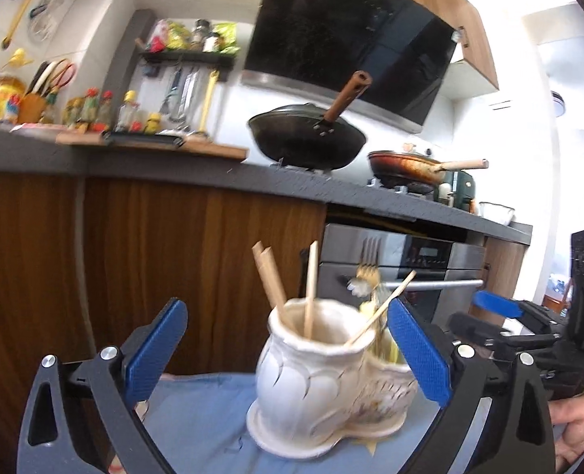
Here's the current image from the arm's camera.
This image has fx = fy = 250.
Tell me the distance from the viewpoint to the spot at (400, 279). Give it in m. Its depth is about 0.539 m.
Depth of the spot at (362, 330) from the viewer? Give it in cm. Roughly 17.8 cm from the viewpoint.
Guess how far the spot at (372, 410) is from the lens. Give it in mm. It's 181 mm away.
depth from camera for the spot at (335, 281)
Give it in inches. Close to 19.3 in.
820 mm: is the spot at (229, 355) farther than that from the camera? No.
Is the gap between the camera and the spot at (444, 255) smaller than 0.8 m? Yes.
